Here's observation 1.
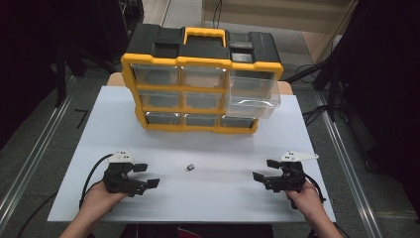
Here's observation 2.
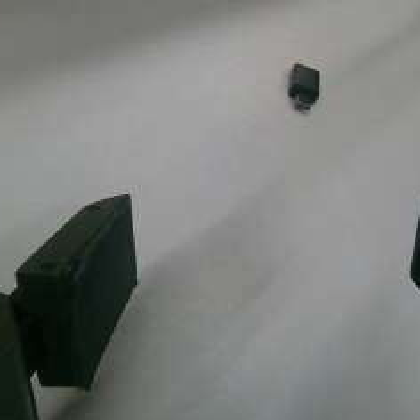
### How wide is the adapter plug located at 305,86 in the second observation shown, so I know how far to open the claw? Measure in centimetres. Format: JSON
{"result_cm": 1.4}

